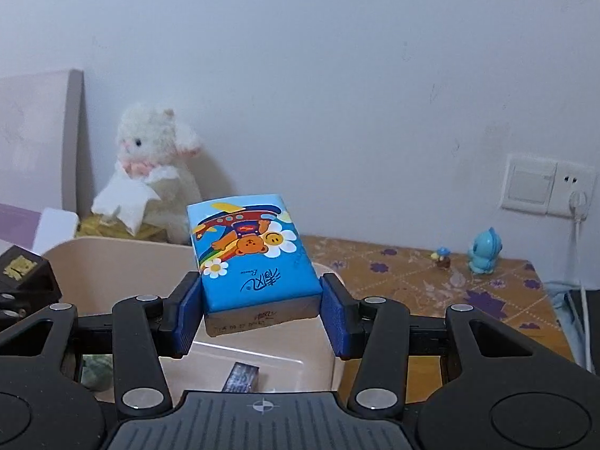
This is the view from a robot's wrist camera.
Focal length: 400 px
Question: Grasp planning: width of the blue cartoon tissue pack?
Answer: Best guess: 3.9 cm.

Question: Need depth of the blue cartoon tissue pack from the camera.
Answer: I'd say 13.7 cm.

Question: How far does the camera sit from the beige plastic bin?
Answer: It's roughly 41.0 cm from the lens.

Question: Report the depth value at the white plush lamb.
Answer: The camera is 57.2 cm from the white plush lamb.

